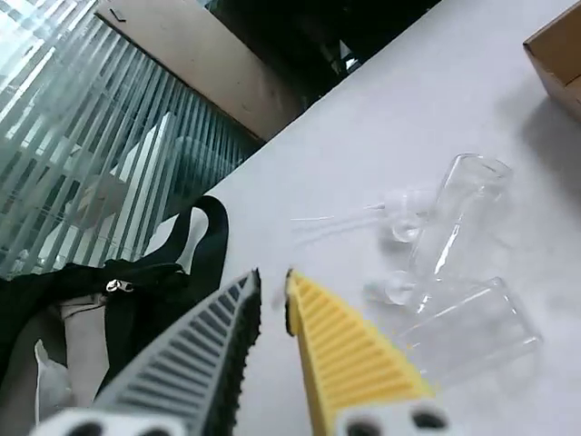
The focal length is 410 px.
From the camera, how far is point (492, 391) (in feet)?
0.788

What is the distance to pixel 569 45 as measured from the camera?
282mm

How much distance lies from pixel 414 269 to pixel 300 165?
0.845ft

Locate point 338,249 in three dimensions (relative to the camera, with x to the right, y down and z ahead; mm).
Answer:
(46, 26, 405)

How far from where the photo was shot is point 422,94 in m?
0.418

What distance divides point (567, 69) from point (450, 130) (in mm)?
96

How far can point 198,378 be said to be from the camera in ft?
0.295

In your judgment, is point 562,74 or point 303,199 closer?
point 562,74

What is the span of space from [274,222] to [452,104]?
24.5 centimetres

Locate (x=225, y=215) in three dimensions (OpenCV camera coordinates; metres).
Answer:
(-0.096, -0.010, 0.601)

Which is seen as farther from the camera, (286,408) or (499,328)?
(286,408)

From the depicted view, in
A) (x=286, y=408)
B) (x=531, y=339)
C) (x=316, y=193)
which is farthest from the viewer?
(x=316, y=193)

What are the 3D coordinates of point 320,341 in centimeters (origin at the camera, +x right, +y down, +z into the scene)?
(0.7, 3.1, 10.5)

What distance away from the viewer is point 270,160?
61.1cm

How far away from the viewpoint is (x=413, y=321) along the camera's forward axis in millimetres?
302

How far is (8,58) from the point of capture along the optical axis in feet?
2.952

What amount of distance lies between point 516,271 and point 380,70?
12.46 inches

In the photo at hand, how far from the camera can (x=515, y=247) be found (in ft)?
0.895

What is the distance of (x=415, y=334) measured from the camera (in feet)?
0.969

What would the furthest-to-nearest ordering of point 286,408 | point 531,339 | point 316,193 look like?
1. point 316,193
2. point 286,408
3. point 531,339

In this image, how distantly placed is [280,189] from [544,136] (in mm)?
319

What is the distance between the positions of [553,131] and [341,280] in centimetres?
20.3

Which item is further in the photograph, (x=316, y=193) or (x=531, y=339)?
(x=316, y=193)
